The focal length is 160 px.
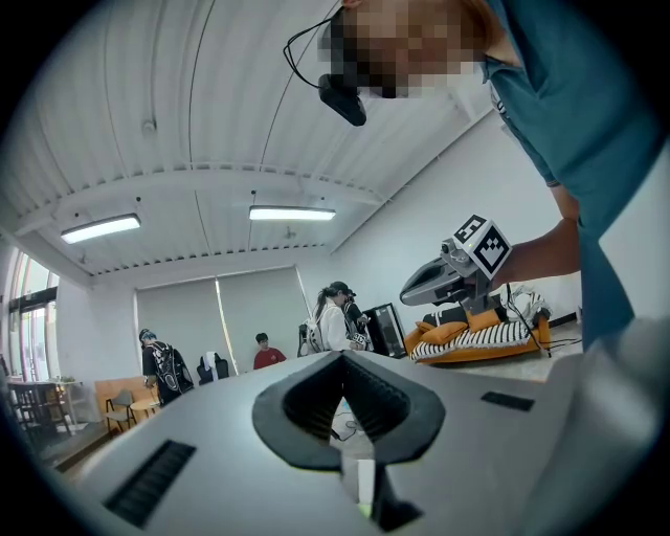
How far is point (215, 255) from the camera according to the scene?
2470 mm

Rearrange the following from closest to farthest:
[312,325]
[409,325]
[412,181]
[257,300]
[312,325]
[412,181]
[409,325]
[257,300]

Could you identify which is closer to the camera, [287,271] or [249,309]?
[249,309]

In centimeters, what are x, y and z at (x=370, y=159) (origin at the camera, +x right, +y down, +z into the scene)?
(40.9, -141.5, 174.4)

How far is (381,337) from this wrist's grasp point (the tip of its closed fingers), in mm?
2824

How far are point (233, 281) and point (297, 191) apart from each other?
2.136 m

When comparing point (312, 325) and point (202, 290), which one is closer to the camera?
point (312, 325)

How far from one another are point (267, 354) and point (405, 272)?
2.627m

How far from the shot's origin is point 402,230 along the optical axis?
7.880 feet

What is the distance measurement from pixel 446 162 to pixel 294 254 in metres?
3.184

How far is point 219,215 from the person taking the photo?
1707 millimetres

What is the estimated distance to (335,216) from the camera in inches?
107.14

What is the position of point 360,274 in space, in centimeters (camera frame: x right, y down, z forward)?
(47.4, 7.4, 324.8)

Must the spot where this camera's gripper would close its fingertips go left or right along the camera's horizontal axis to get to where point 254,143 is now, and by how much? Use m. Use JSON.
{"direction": "left", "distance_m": 0.756}

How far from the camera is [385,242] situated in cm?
268.0

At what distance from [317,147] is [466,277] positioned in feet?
5.905

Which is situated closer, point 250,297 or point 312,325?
point 312,325

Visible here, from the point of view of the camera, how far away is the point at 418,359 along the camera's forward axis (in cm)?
171.2

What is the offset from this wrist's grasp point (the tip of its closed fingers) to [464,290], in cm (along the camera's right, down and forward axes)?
(18.6, -2.4, 9.5)

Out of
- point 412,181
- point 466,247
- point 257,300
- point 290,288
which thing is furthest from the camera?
point 290,288

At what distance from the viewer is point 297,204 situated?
6.942 feet

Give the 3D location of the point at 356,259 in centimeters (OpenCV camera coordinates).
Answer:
(39.3, -25.5, 330.1)

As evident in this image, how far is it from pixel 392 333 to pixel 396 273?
1.063m

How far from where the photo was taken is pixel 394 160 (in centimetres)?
185.1

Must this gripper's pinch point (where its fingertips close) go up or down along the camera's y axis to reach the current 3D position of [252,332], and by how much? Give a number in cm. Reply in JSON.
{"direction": "down", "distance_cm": 106.7}

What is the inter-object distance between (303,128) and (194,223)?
1766 mm

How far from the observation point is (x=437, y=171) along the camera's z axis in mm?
1792
